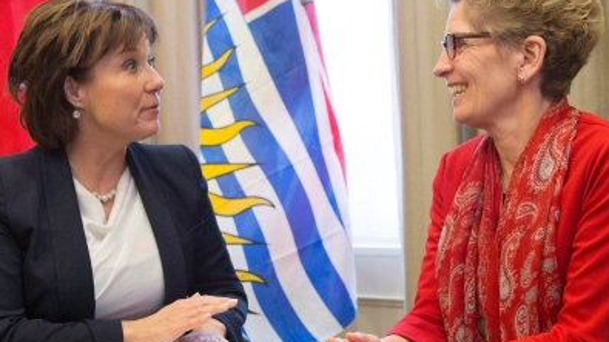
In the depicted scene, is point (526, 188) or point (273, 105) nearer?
point (526, 188)

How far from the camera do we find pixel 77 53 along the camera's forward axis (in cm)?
223

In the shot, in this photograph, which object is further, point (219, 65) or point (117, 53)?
point (219, 65)

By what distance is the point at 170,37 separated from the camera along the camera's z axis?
3593 mm

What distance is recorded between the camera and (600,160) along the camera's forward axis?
1666 millimetres

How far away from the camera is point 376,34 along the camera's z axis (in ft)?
11.2

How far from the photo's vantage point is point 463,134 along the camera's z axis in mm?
2956

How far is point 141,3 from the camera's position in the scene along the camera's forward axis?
3.78m

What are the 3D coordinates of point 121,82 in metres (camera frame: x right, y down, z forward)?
(-0.42, -0.20, 2.27)

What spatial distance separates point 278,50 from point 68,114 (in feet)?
2.90

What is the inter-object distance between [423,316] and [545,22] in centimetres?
60

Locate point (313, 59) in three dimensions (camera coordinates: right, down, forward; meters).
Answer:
(0.03, -0.34, 3.02)

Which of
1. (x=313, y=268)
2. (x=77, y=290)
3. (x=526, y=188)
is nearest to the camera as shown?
(x=526, y=188)

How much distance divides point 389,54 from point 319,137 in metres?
0.55

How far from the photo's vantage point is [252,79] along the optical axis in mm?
2993

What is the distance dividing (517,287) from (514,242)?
8 centimetres

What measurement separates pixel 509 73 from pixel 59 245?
3.21 ft

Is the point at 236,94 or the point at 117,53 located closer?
the point at 117,53

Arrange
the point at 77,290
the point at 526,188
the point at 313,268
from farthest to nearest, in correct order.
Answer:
the point at 313,268, the point at 77,290, the point at 526,188

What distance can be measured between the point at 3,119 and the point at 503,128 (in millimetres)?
1933

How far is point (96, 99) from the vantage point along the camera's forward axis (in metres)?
2.26

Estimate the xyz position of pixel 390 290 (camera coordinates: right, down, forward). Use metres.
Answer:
(0.29, 0.40, 3.37)

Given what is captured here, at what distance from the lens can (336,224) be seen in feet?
9.79
